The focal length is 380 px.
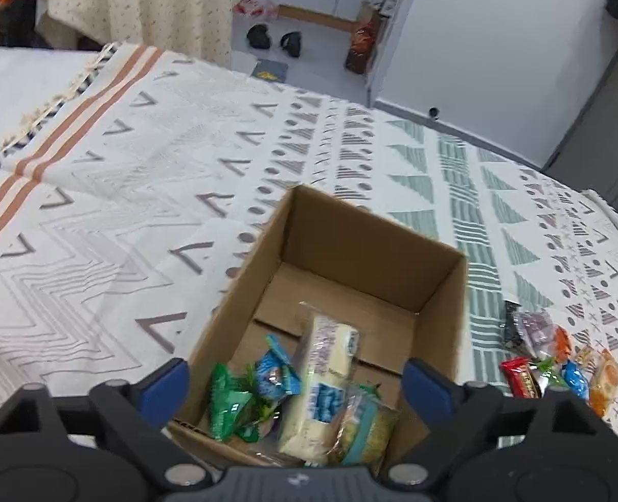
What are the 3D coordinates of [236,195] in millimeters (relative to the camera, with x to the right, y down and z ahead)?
(-83, -65, 434)

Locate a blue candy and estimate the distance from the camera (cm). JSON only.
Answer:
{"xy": [274, 374], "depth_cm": 25.0}

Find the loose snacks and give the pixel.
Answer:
[553,366]

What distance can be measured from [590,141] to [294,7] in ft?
6.793

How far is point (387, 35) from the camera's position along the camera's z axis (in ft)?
4.986

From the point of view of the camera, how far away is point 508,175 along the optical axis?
62.9 cm

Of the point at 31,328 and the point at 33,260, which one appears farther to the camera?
the point at 33,260

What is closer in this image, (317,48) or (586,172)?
(586,172)

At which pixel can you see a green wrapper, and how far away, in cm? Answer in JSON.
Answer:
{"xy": [226, 405], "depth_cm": 23.1}

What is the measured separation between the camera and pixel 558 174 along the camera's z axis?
1.501 meters

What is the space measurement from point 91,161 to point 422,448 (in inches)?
19.28

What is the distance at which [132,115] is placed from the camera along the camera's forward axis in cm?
50.7

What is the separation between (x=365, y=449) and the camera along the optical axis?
23.4cm

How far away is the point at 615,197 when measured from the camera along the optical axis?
109.3cm

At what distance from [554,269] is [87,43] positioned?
4.355 feet

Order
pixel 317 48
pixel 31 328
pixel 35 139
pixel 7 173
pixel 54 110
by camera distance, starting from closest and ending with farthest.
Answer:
pixel 31 328, pixel 7 173, pixel 35 139, pixel 54 110, pixel 317 48

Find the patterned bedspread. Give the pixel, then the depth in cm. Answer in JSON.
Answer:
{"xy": [98, 198], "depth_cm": 38.8}

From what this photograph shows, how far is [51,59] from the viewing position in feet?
1.887

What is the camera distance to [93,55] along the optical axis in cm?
57.1

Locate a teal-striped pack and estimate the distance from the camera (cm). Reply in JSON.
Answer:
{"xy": [366, 425], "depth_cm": 24.0}

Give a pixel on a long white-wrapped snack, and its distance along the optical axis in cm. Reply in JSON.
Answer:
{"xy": [320, 392], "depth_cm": 25.8}

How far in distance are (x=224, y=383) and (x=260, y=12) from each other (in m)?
2.534

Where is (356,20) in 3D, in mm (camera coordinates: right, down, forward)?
(335, -1585, 2257)
